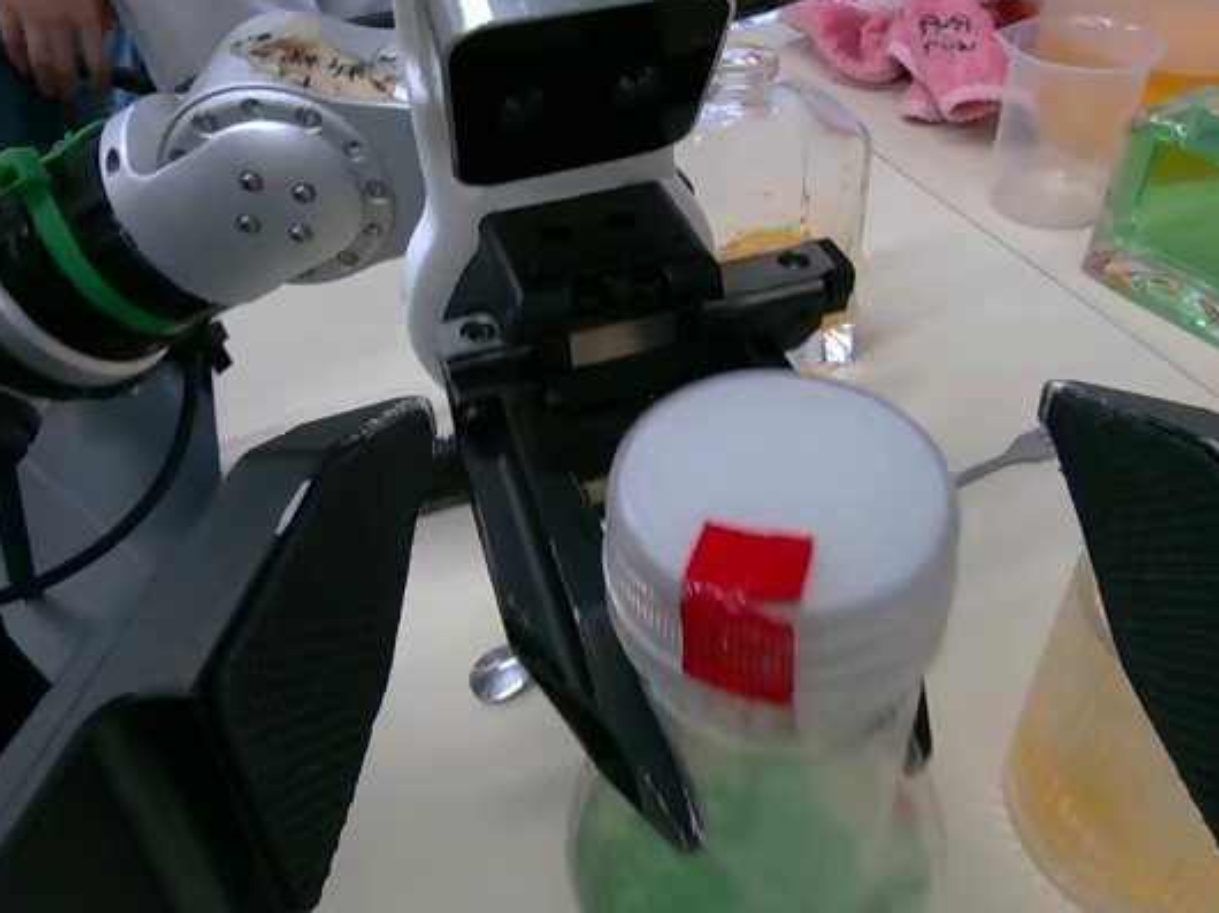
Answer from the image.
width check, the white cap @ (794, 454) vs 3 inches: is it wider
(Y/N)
N
